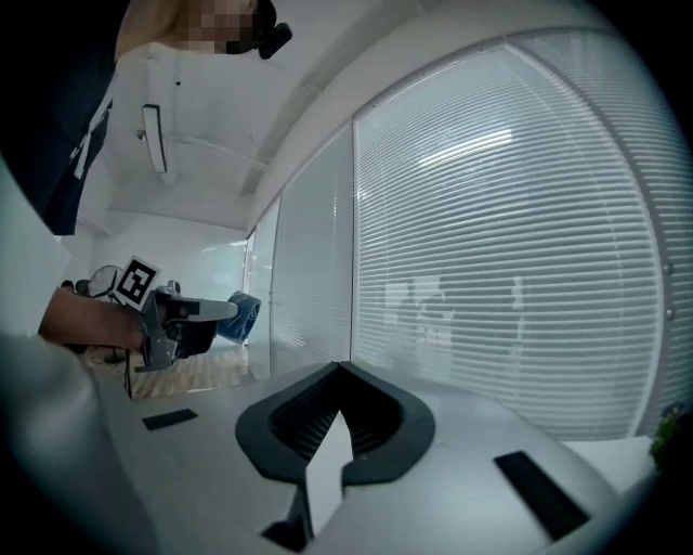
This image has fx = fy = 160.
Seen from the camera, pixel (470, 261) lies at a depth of thirty-four centimetres.
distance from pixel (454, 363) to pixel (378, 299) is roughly twenty-nine centimetres
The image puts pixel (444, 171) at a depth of thirty-eight centimetres.
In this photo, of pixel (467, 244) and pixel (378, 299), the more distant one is pixel (378, 299).
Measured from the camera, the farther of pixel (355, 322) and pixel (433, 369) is pixel (355, 322).
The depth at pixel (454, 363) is thirty-four centimetres.
